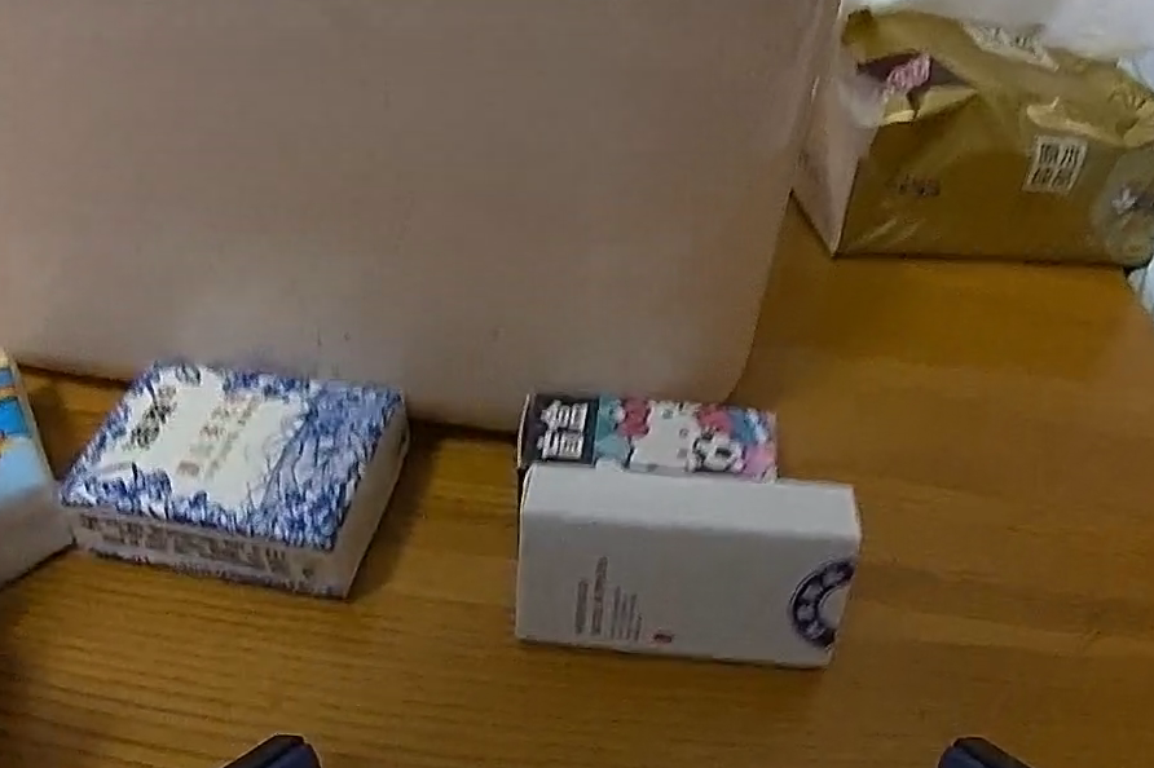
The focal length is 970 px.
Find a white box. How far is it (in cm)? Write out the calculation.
Location: (633, 561)
Edges: (520, 550), (851, 578)
Apparent size = sqrt((851 - 520)**2 + (578 - 550)**2) = 332 px
Actual size ~ 5.9 cm
Distance = focal length * actual size / apparent size = 970 * 5.9 / 332 = 17.2 cm
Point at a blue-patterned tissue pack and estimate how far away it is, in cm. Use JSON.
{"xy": [223, 473], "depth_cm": 17.5}
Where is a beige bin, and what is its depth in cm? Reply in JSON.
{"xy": [445, 118], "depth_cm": 15.1}
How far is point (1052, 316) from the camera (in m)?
0.288
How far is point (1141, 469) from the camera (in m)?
0.237
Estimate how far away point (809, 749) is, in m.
0.170
